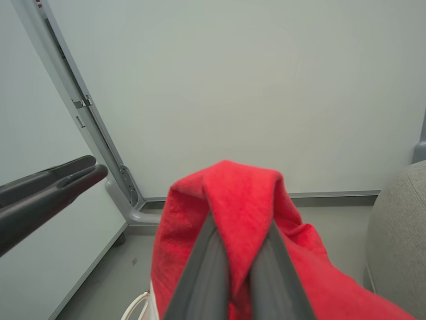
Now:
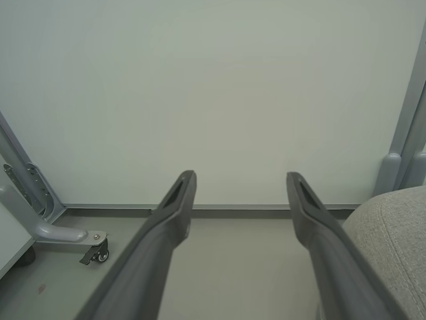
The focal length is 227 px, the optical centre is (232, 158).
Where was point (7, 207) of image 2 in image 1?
[111, 196]
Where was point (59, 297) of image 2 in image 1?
[149, 266]
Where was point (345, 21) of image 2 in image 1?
[372, 39]
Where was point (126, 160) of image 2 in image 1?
[197, 159]
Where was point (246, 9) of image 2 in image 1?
[294, 38]
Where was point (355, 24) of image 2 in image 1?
[380, 41]
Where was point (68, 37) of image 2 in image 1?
[162, 68]
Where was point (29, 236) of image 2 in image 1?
[124, 220]
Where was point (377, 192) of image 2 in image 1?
hidden
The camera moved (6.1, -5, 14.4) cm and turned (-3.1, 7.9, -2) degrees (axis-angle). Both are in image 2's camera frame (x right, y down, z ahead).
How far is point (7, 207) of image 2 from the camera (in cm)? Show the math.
Same point in image 1: (111, 196)
Lens distortion: too large to triangulate
Depth by eye ≈ 54.0 cm
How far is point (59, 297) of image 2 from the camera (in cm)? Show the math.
Same point in image 1: (149, 266)
Lens distortion: too large to triangulate
Depth by eye ≈ 54.5 cm
